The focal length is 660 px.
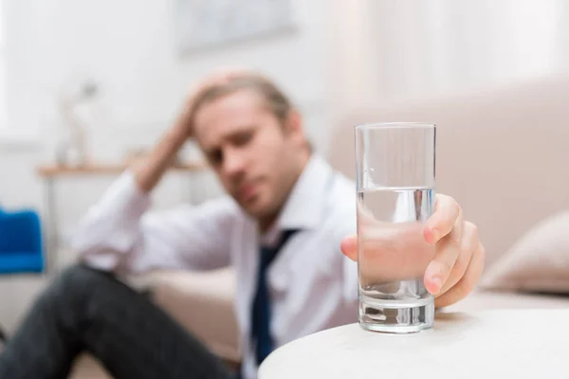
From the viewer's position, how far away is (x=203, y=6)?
10.7ft

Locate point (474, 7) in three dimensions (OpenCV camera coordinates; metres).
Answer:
(0.68, -0.65, 2.38)

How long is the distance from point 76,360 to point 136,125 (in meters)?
2.46

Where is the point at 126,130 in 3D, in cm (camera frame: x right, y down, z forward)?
(-88, -33, 371)

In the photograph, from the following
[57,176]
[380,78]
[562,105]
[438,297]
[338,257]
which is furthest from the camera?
[57,176]

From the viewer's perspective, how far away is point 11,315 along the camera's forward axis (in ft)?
11.7

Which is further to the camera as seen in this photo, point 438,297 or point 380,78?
point 380,78

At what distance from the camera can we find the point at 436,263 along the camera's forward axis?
0.51 m

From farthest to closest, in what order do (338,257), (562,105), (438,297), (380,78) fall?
(380,78) → (562,105) → (338,257) → (438,297)

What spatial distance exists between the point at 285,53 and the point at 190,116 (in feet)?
5.69

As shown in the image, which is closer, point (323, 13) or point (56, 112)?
point (323, 13)

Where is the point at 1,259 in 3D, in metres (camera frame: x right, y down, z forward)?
(-1.16, 0.29, 2.73)

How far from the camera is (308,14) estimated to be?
9.61 feet

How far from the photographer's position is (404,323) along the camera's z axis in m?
0.51

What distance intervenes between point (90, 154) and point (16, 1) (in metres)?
0.98

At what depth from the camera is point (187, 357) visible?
1272 millimetres

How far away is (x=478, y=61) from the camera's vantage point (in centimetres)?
239

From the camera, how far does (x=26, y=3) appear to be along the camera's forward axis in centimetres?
375

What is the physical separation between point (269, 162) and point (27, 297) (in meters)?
2.76

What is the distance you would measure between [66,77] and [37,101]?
22 cm

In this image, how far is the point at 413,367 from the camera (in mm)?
428

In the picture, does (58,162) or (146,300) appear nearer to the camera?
(146,300)

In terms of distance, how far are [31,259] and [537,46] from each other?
2.11 metres
